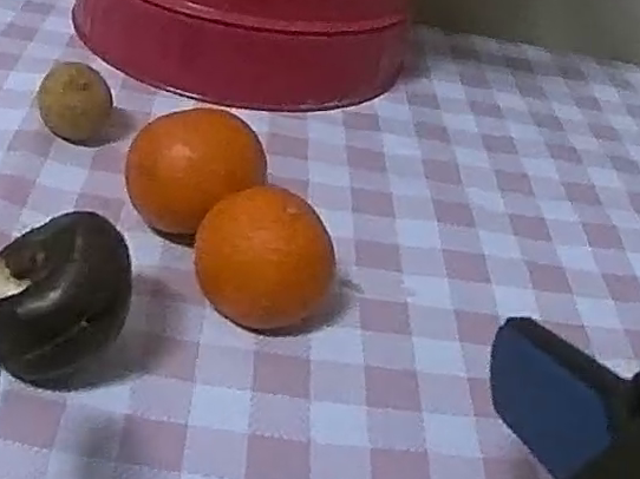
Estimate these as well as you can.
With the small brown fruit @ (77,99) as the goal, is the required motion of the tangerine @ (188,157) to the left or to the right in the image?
left
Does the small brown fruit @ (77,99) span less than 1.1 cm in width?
no
